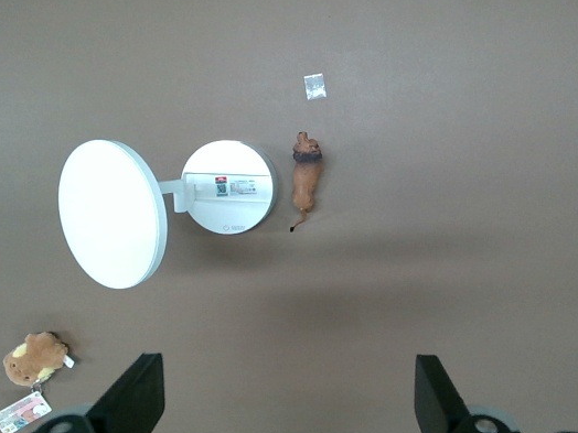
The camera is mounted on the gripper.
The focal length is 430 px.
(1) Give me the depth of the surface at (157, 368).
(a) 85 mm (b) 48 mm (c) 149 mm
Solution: c
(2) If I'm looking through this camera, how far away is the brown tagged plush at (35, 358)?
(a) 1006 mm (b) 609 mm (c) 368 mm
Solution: b
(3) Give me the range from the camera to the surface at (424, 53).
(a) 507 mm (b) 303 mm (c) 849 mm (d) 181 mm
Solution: a
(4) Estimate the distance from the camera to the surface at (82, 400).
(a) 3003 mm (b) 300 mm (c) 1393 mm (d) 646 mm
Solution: d
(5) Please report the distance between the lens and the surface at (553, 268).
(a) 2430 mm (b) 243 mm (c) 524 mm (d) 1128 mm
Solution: c
